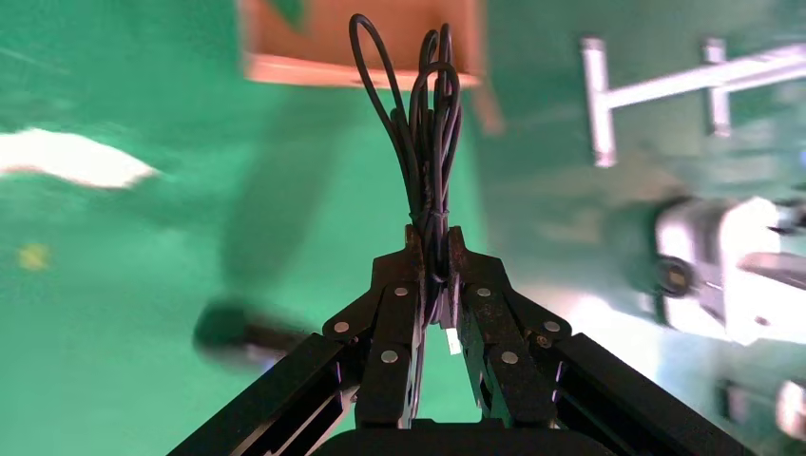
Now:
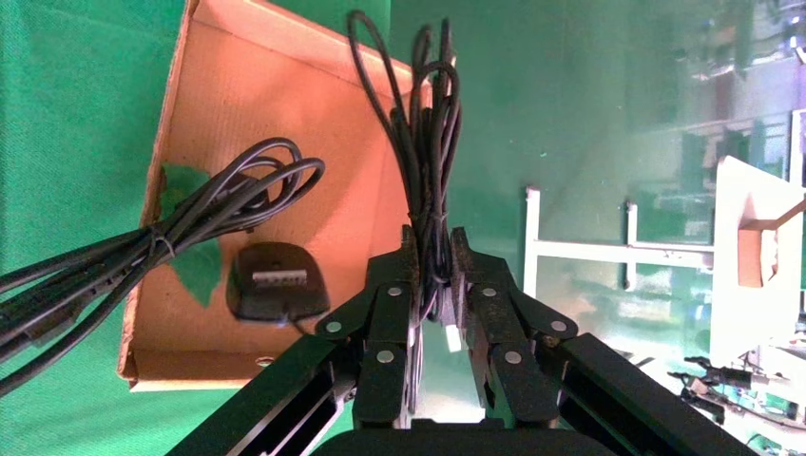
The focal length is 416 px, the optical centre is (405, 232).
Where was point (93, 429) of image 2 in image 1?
[248, 125]
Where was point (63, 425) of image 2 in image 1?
[225, 118]
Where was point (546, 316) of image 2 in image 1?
on the gripper
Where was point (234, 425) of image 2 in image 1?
on the gripper
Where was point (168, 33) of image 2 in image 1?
out of view
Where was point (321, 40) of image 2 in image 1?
out of view
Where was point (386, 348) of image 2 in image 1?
on the gripper
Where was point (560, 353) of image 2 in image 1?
on the gripper
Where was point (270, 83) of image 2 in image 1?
out of view
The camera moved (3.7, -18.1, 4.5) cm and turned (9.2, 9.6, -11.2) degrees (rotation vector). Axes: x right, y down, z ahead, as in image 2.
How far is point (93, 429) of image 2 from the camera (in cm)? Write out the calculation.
In image 1: (248, 125)
Lens distortion: small
With the camera's turn undone = (248, 125) rotated by (-9.2, -9.6, 11.2) degrees = (189, 152)
Shift in y = 152 - 429 = -277 px
Pixels from centre = 152 - 232 = -80 px
Depth = (focal length * move down - pixels from centre * move ahead) / shift = (416 * (-18.1) - (-80) * 4.5) / (-277) = (-7529.6 - (-360)) / (-277) = -7169.6 / (-277) = 25.9 cm
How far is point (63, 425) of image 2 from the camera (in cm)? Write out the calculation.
In image 1: (225, 118)
Lens distortion: small
With the camera's turn undone = (225, 118) rotated by (-9.2, -9.6, 11.2) degrees = (166, 140)
Shift in y = 140 - 425 = -285 px
Pixels from centre = 140 - 232 = -92 px
Depth = (focal length * move down - pixels from centre * move ahead) / shift = (416 * (-18.1) - (-92) * 4.5) / (-285) = (-7529.6 - (-414)) / (-285) = -7115.6 / (-285) = 25.0 cm
